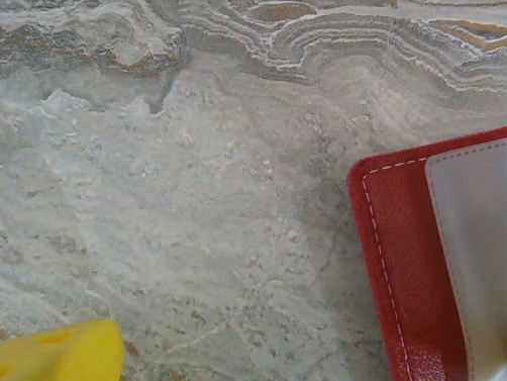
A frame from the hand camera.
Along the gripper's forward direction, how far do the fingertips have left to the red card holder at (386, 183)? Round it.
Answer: 1cm
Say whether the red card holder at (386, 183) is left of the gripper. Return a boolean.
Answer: False
